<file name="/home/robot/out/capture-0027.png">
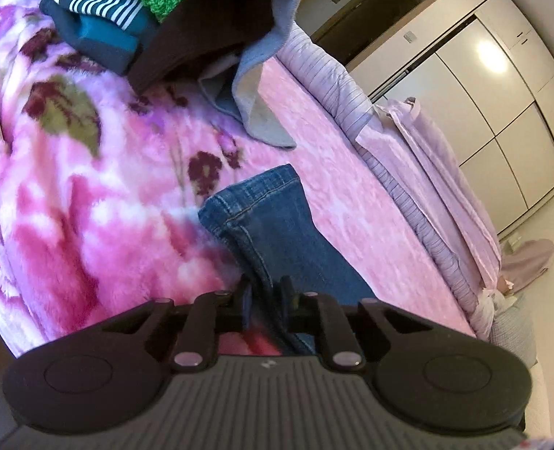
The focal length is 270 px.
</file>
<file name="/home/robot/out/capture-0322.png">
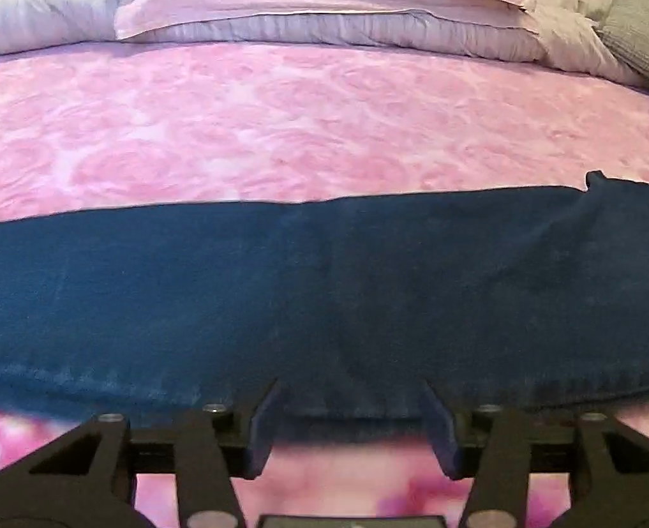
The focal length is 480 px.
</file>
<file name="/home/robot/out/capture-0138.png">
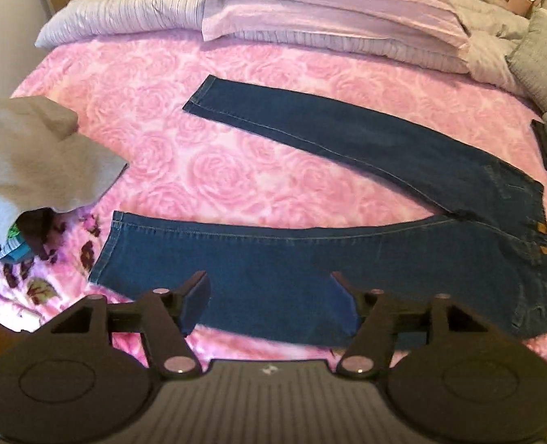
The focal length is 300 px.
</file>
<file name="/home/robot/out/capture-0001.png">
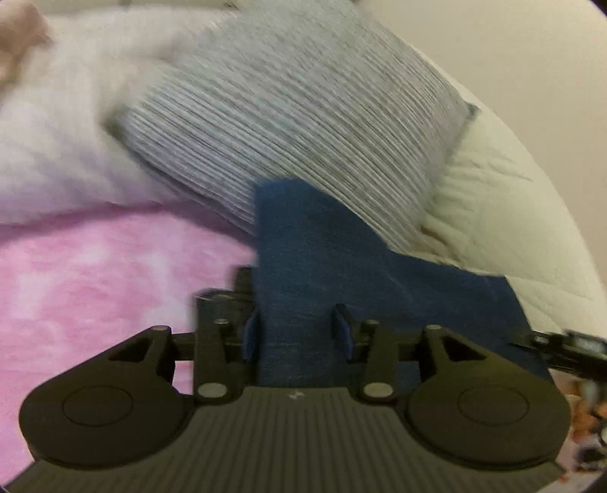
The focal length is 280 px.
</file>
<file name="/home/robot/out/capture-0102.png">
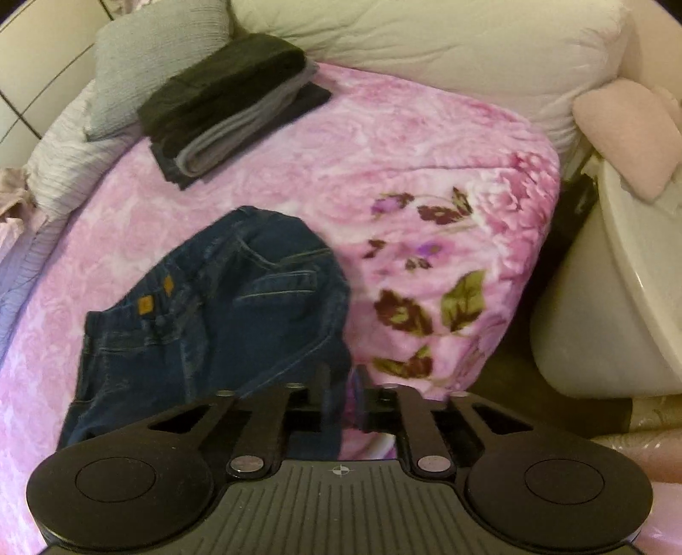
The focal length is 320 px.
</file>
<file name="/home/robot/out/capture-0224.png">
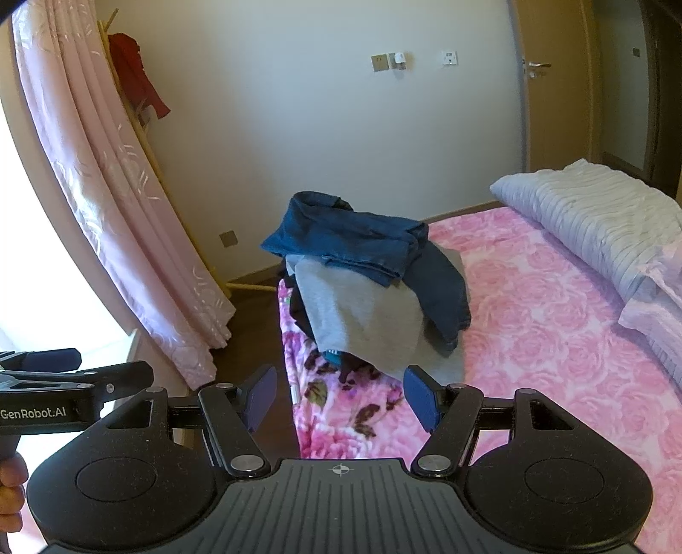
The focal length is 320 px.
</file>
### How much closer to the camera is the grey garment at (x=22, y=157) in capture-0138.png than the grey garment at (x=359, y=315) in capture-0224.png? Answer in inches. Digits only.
8.9

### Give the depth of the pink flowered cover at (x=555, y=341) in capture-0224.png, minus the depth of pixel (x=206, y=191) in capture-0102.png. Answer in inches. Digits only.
5.8

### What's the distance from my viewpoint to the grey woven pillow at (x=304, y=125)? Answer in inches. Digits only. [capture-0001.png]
10.7

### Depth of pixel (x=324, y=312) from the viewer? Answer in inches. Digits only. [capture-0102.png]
12.1

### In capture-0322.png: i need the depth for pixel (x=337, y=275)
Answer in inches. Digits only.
10.7

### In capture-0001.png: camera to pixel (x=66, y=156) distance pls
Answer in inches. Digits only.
8.5

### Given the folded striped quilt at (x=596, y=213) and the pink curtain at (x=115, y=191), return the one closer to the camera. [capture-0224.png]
folded striped quilt

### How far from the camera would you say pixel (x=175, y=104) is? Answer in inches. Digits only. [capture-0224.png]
49.3

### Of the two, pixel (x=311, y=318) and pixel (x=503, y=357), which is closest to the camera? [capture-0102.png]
pixel (x=311, y=318)

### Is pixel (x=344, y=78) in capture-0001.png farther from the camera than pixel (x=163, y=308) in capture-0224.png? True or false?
false

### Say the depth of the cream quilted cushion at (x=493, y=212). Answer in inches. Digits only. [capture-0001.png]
14.4

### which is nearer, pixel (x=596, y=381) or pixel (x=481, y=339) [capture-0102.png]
pixel (x=481, y=339)

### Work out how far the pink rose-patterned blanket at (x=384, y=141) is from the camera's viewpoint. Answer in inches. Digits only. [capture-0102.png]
16.6

